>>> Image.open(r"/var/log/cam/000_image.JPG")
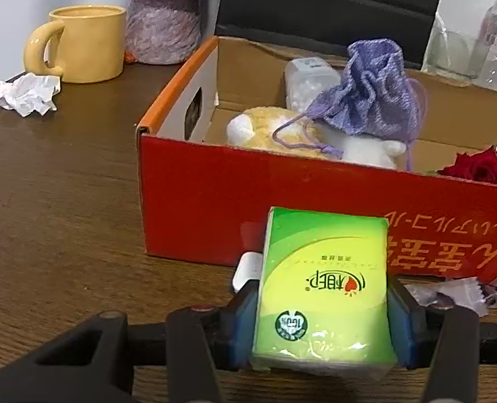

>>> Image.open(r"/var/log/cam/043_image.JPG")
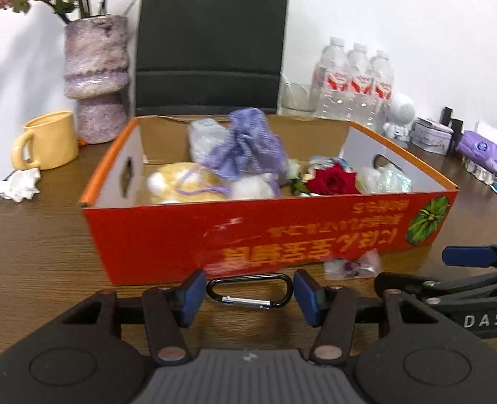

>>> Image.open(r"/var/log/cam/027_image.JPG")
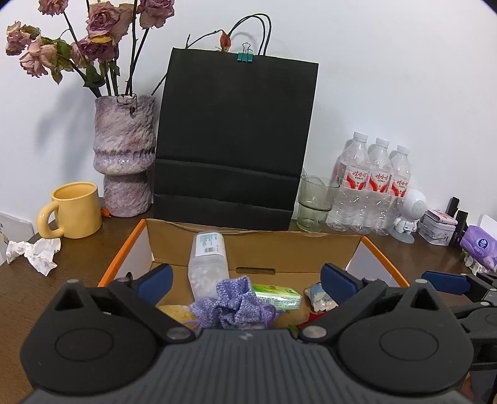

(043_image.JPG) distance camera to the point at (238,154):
19.6 centimetres
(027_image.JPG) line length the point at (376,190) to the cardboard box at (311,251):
25.5 centimetres
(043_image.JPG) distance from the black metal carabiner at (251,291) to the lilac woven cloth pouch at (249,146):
10.7 centimetres
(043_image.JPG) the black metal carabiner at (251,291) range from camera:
18.4 centimetres
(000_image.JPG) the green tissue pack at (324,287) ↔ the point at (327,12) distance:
39.9 centimetres
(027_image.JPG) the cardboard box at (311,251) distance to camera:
33.0 centimetres
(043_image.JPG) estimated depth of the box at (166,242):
15.9 centimetres
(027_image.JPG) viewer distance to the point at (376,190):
45.9 centimetres
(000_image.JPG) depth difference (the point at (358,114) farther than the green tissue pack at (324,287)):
7.8 centimetres
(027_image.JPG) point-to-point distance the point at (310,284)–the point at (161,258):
22.0 centimetres
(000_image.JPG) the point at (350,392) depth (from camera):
16.0 centimetres
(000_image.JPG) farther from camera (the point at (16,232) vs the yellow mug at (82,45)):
The yellow mug at (82,45)
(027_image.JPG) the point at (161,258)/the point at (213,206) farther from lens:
The point at (213,206)
